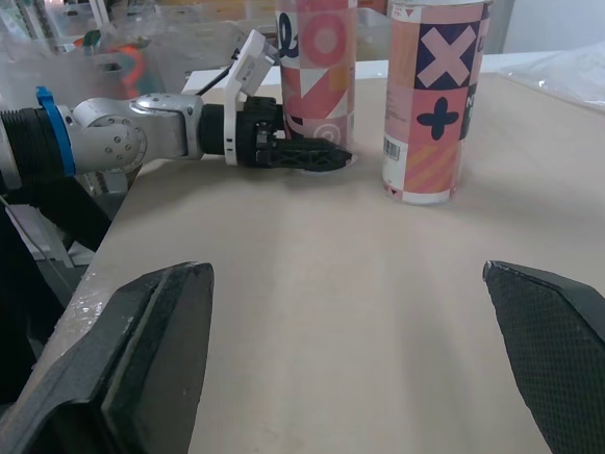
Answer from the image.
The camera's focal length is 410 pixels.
1. I'd like the distance from the camera to the spot at (440, 242).
The camera depth at the spot at (440, 242) is 28.3 cm.
2. Compute the depth of the spot at (480, 236) in camera coordinates.
The range from the camera to the spot at (480, 236) is 28.6 cm.
3. Say how far the spot at (480, 236) is from the spot at (440, 242).
The real-world distance between the spot at (480, 236) and the spot at (440, 242) is approximately 3.0 cm.
4. Report the depth value at the spot at (418, 333).
From the lens, the spot at (418, 333) is about 21.8 cm away.
5. If I drew a straight line from the spot at (407, 194) to the spot at (183, 431), how long would it be?
The estimated distance from the spot at (183, 431) to the spot at (407, 194) is 27.9 cm.
